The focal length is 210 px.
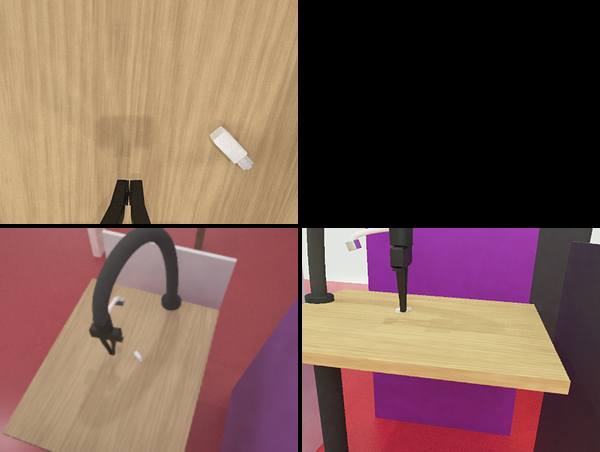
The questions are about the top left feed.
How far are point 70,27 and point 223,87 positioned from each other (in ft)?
0.451

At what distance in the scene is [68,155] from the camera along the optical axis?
20.1 cm

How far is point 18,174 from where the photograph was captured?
0.671 feet

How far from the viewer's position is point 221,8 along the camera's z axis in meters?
0.166

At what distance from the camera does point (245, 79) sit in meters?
0.187

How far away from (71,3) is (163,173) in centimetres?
17.2

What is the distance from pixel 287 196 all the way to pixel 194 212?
102 millimetres

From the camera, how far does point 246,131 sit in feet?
0.673

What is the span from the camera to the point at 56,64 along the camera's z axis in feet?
0.564

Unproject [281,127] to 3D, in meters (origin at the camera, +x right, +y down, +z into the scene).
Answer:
(0.127, 0.014, 0.206)

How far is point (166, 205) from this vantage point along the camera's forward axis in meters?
0.229

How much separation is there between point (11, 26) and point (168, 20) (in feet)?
0.401

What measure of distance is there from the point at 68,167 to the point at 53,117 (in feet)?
0.175

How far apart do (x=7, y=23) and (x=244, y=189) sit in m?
0.268

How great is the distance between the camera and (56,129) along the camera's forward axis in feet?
0.628

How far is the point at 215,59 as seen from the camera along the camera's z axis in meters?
0.180

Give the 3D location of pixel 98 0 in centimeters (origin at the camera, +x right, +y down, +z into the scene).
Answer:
(-3.8, -8.5, 15.8)

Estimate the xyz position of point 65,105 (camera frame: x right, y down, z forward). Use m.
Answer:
(-0.074, -0.006, 0.184)
